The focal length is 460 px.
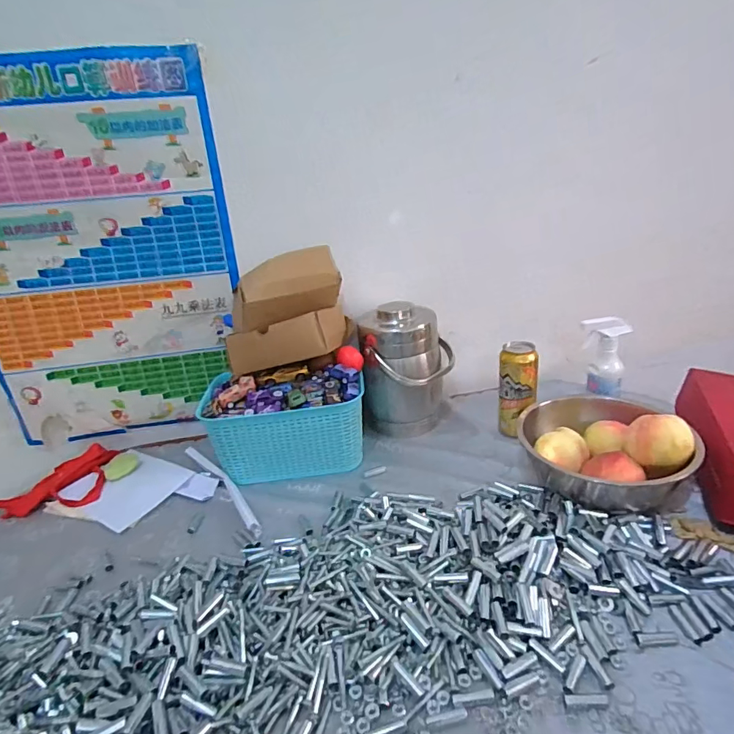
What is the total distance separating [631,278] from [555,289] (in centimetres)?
17.7

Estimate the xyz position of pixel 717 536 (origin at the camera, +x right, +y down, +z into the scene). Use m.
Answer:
(0.445, 0.216, 0.588)

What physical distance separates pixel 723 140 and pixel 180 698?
1306 millimetres

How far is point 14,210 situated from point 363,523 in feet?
2.588

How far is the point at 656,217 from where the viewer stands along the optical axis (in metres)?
1.007

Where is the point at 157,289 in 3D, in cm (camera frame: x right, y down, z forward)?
(-39.2, -14.6, 86.7)

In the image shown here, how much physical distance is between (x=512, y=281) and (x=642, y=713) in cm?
78.2

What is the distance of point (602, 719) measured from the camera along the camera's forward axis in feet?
1.383

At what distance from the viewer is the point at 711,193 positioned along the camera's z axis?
0.989 m

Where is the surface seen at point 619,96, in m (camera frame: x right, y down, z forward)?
(0.492, -0.526, 0.901)

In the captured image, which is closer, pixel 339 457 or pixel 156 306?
pixel 339 457

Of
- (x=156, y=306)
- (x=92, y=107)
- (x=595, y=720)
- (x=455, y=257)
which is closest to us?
(x=595, y=720)

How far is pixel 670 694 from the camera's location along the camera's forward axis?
436 millimetres

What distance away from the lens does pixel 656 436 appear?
623mm

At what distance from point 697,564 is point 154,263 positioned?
3.097 feet

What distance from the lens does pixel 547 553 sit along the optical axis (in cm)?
54.6

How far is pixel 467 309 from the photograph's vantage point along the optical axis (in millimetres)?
1016

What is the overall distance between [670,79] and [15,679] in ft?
4.432

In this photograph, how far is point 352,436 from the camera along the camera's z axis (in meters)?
0.782

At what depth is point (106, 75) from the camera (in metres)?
0.728

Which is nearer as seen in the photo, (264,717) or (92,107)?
(264,717)

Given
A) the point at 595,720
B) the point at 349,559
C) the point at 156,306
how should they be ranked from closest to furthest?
1. the point at 595,720
2. the point at 349,559
3. the point at 156,306
